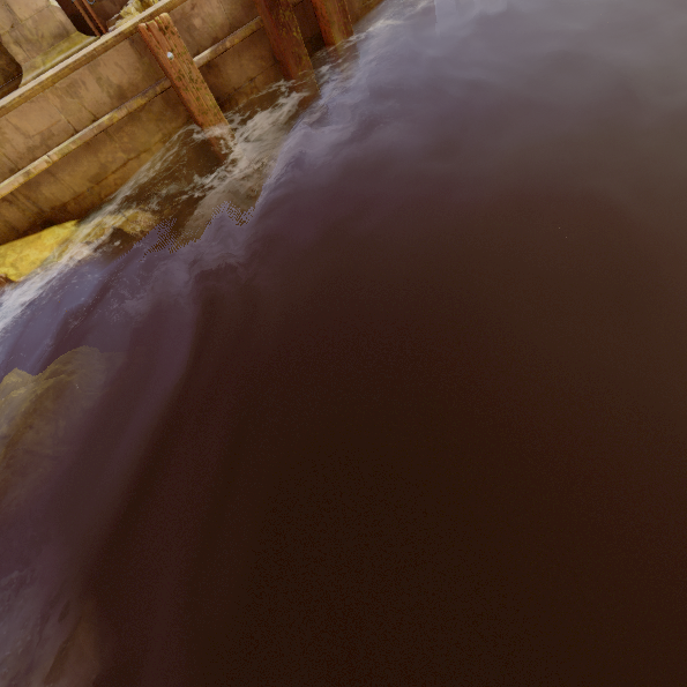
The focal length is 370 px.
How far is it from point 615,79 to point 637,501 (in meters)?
5.13

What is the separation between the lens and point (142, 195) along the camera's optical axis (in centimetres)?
621

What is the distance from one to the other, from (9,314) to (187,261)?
9.90ft

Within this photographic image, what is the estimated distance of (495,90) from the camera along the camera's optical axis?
5554 mm

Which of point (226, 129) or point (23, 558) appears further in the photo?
point (226, 129)

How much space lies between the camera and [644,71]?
15.1ft

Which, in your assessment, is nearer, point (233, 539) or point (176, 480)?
point (233, 539)

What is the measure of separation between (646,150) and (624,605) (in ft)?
13.3

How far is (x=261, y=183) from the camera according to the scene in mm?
6483

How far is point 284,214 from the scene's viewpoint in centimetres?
554

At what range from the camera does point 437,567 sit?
7.41ft

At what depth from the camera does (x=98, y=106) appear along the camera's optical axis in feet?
17.5

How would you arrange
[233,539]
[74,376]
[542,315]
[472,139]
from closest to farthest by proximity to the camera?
[233,539]
[542,315]
[74,376]
[472,139]

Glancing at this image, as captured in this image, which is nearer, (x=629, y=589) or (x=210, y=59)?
(x=629, y=589)

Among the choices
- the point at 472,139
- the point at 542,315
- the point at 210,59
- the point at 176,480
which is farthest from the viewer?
the point at 210,59

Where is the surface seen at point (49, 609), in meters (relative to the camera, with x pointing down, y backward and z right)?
(2.00, -2.67, -2.22)

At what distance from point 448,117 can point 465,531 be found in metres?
5.62

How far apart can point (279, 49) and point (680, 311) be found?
636 centimetres

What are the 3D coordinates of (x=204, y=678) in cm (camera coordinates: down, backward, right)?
(216, -230, -89)

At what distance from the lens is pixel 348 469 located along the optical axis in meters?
2.83

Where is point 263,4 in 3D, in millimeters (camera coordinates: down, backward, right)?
(-4888, -5420, -1155)

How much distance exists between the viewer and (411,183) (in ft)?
16.0

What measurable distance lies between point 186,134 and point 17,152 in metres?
2.34
